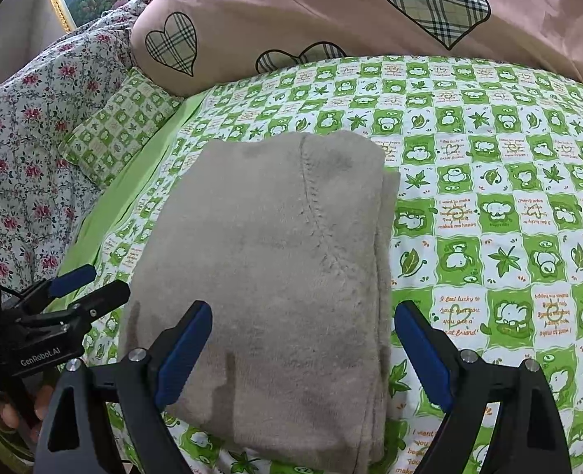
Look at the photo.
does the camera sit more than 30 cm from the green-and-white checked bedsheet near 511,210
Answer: No
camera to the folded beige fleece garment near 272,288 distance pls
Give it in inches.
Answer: Around 6.0 in
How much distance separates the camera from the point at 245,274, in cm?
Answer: Around 16.1 cm
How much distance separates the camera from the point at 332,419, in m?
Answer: Around 0.109 m
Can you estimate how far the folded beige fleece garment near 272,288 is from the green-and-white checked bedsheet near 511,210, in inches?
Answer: Around 7.9 in
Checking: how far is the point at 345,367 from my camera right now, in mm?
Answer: Around 121 mm
